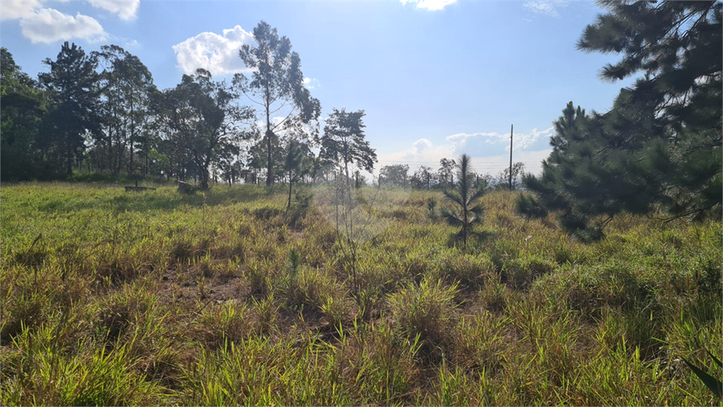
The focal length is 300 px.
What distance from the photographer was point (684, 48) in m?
3.79

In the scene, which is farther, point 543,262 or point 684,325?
point 543,262

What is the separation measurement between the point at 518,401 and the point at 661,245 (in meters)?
4.12

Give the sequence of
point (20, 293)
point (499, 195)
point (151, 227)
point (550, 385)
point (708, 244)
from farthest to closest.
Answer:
point (499, 195) → point (151, 227) → point (708, 244) → point (20, 293) → point (550, 385)

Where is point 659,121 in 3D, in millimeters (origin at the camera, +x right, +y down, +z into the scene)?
(4009, -1109, 4082)

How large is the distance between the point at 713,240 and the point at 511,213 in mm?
4780

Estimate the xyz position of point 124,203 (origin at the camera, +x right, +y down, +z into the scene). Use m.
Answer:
(-8.55, -0.01, 10.91)

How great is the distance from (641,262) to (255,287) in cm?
470

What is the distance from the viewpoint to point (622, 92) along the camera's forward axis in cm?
433

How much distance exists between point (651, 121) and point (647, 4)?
59.0 inches

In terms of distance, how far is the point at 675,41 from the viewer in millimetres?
3908

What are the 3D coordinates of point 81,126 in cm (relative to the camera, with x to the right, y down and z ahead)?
(-2598, -712, 2812)

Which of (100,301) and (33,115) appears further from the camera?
(33,115)

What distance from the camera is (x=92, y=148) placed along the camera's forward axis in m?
40.3

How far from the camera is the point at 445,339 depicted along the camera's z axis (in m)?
2.63

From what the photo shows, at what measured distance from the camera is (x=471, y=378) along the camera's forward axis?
2.10 m

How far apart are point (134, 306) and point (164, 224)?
4.50 m

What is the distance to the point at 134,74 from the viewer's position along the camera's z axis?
27.4 m

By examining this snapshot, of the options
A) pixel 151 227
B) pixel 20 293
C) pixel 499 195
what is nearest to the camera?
pixel 20 293

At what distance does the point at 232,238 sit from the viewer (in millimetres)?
5836

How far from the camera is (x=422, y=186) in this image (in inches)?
1235

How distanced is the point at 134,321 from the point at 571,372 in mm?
3506

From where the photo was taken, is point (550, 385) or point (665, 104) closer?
point (550, 385)
